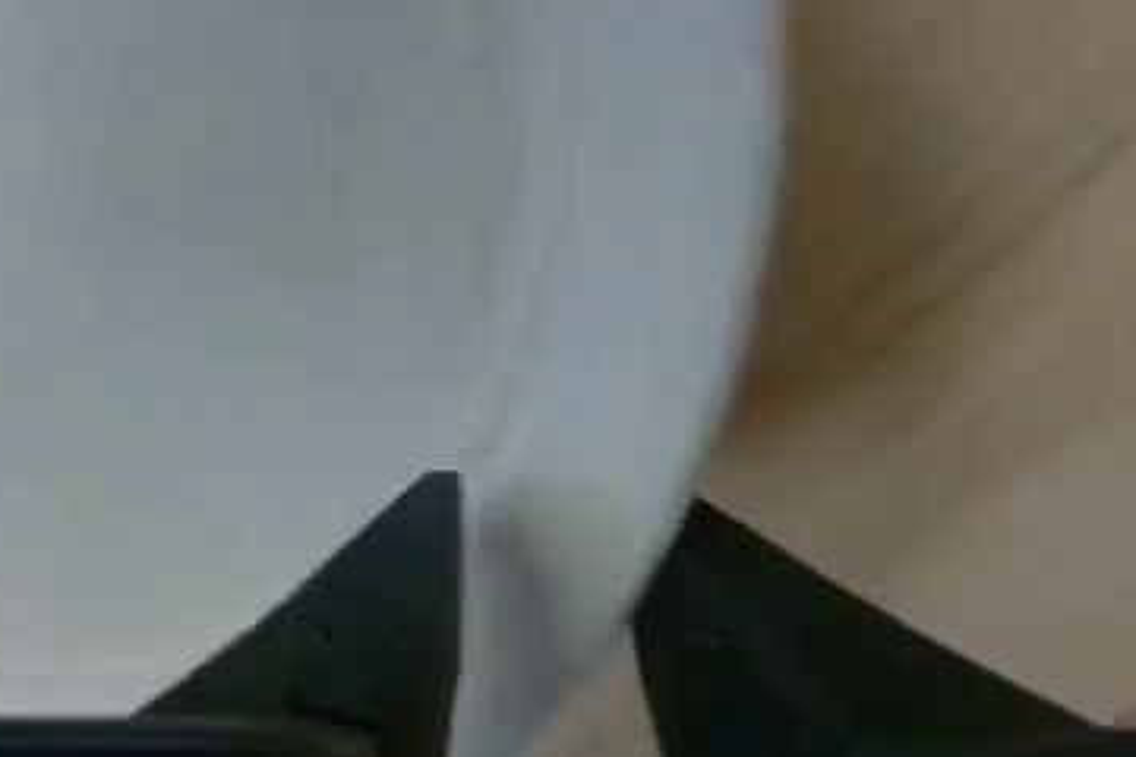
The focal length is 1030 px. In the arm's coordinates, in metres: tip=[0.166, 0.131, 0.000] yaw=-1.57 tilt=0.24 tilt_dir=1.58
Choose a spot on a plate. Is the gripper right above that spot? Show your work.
Plate: pixel (112, 146)
Going straight down, the gripper lands at: (558, 521)
Offset right in the image ≈ -0.053 m
Offset up in the image ≈ 0.037 m
Image right, in the arm's axes = (cos(yaw), sin(yaw)) = (cos(-1.57), sin(-1.57)) = (0.001, -1.000)
Image up, in the arm's axes = (-sin(yaw), cos(yaw)) = (1.000, 0.001)
Move = offset right × image right + offset up × image up = -0.053 × (0.001, -1.000) + 0.037 × (1.000, 0.001) = (0.037, 0.053) m
Target = tip + move = (0.166, 0.131) + (0.037, 0.053) = (0.203, 0.184) m
Distance to move = √(0.037² + 0.053²) = 0.065 m
Lined up (within 0.02 m)? 0.065 ≥ 0.02, so no
